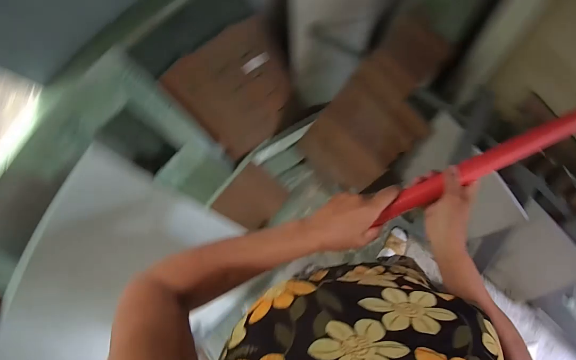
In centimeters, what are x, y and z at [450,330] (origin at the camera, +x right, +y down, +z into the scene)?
(14.1, 12.9, 24.0)

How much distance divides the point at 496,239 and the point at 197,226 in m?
0.958

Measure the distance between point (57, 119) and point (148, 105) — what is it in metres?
0.289

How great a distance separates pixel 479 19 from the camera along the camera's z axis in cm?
72.6

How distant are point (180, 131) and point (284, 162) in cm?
40.5

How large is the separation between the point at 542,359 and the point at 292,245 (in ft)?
4.698

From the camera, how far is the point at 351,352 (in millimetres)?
220

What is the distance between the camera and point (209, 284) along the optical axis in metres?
0.350

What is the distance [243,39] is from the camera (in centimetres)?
94.1

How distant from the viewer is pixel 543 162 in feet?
2.580

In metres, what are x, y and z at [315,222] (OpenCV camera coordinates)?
(0.036, 0.054, 0.417)

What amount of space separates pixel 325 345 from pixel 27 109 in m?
0.936

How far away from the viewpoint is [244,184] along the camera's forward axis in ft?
3.733

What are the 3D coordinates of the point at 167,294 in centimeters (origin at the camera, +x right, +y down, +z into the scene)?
(-12.8, 11.5, 31.2)

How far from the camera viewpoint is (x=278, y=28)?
947 mm

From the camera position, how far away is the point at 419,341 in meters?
0.229

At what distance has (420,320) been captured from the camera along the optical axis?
253mm
